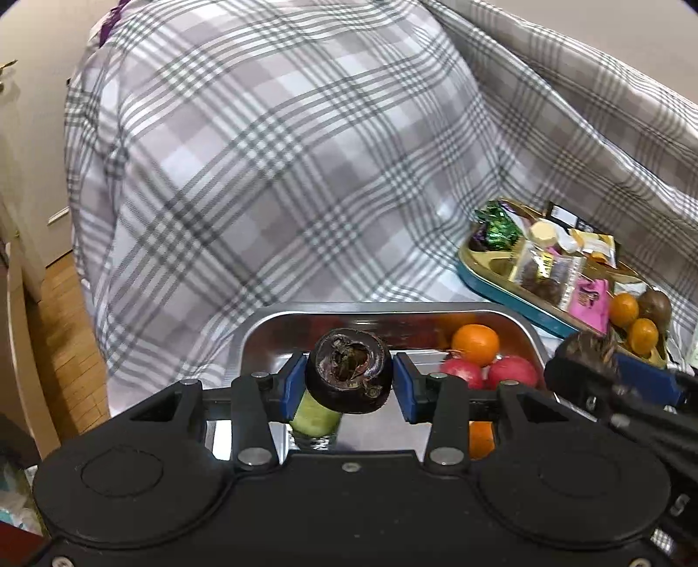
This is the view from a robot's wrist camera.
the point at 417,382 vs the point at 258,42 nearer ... The point at 417,382.
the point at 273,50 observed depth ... 22.9 cm.
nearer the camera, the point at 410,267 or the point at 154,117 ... The point at 154,117.
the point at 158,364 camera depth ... 23.1 cm.
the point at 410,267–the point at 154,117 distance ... 28.6 cm.
